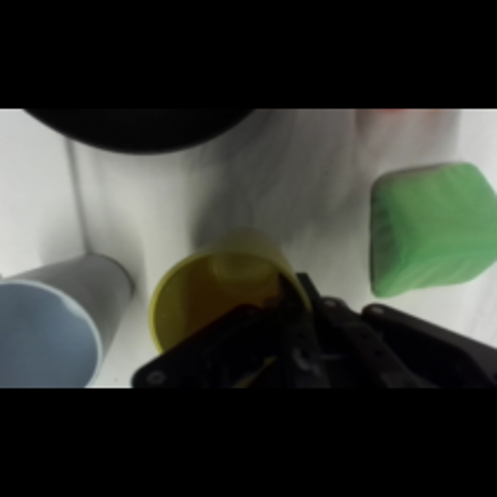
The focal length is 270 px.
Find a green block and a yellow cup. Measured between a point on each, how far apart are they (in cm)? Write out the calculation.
Green block: pixel (438, 227), depth ≈ 18.1 cm
Yellow cup: pixel (245, 267), depth ≈ 20.3 cm
Offset across the image ≈ 13.3 cm
Depth offset = 20.3 − 18.1 = 2.2 cm
Total distance = √(offset across the image² + depth offset²) = √(13.3² + 2.2²) = 13.5 cm
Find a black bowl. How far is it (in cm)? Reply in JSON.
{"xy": [116, 129], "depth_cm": 15.8}
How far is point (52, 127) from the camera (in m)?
0.134
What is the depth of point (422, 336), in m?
0.098
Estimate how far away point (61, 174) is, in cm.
19.9
